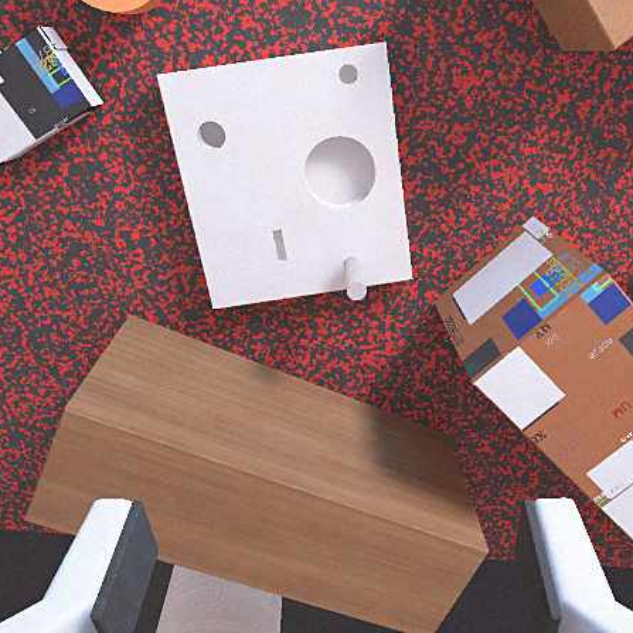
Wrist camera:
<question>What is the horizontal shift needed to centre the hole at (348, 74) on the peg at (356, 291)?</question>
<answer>about 9.4 centimetres</answer>
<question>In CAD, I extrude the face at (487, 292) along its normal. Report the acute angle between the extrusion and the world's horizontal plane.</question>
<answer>about 0°</answer>
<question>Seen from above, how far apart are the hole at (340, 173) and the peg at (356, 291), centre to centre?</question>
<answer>about 4.8 centimetres</answer>
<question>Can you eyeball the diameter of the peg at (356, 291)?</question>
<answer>about 0.9 centimetres</answer>
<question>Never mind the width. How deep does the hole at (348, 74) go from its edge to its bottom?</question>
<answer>about 0.5 centimetres</answer>
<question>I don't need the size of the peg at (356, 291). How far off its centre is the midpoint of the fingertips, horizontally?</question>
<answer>about 1.6 centimetres</answer>
